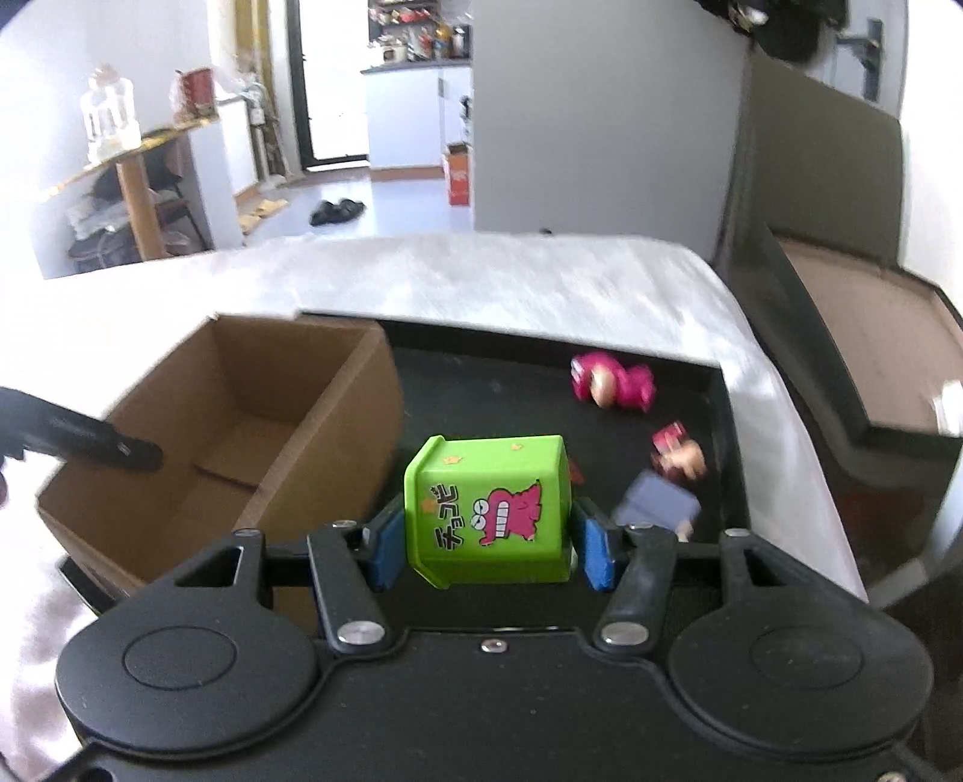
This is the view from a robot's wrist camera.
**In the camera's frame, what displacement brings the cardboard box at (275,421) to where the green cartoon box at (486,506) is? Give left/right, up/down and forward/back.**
16.0 centimetres to the right, 0.8 centimetres down and 19.2 centimetres back.

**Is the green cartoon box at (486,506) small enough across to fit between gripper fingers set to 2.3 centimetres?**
No.

